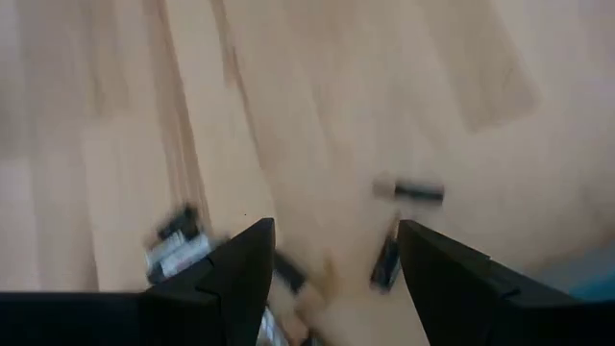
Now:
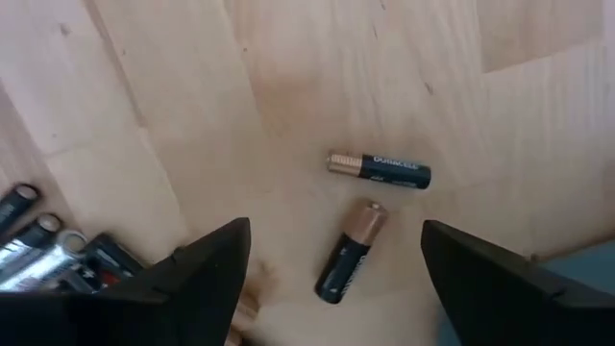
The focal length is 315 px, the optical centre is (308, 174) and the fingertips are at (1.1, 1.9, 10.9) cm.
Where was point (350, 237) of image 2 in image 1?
[393, 241]
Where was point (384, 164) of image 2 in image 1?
[410, 185]
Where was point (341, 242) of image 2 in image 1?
[386, 245]
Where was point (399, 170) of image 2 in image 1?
[420, 189]
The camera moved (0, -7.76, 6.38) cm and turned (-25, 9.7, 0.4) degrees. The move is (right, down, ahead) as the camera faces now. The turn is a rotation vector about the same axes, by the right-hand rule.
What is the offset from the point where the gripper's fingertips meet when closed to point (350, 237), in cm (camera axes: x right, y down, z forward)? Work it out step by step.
Match in image 1: (393, 241)
Lens distortion: small
With the camera's turn undone = (393, 241) rotated by (25, -9.7, -0.4) degrees = (337, 101)
Parallax in y = 101 - 237 = -136 px
Pixels from centre = 101 - 174 = -73 px
Depth = (focal length · move down - pixels from centre · move ahead) / parallax = (315 · (-7.76) - (-73) · 6.38) / (-136) = (-2444.4 - (-465.74)) / (-136) = -1978.66 / (-136) = 14.5 cm
Right of the camera = (x - centre x) · depth / focal length = (350 - 308) · 14.5 / 315 = 1.9 cm
Down from the camera = (y - centre y) · depth / focal length = (237 - 174) · 14.5 / 315 = 2.9 cm
From the fingertips = (right, down, depth) - fingertips = (1.9, 2.9, 14.5) - (1.1, 1.9, 10.9) = (0.8, 1.0, 3.6) cm
Would the fingertips close on that exact spot? no
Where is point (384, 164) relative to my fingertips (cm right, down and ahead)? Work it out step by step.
Match in image 1: (410, 185)
Lens distortion: small
With the camera's turn undone = (410, 185) rotated by (25, -9.7, -0.4) degrees = (358, 42)
Parallax in y = 42 - 164 = -122 px
Pixels from centre = 42 - 174 = -132 px
Depth = (focal length · move down - pixels from centre · move ahead) / parallax = (315 · (-7.76) - (-132) · 6.38) / (-122) = (-2444.4 - (-842.16)) / (-122) = -1602.24 / (-122) = 13.1 cm
Right of the camera = (x - centre x) · depth / focal length = (384 - 308) · 13.1 / 315 = 3.2 cm
Down from the camera = (y - centre y) · depth / focal length = (164 - 174) · 13.1 / 315 = -0.4 cm
From the fingertips = (right, down, depth) - fingertips = (3.2, -0.4, 13.1) - (1.1, 1.9, 10.9) = (2.1, -2.3, 2.2) cm
Would the fingertips close on that exact spot? no
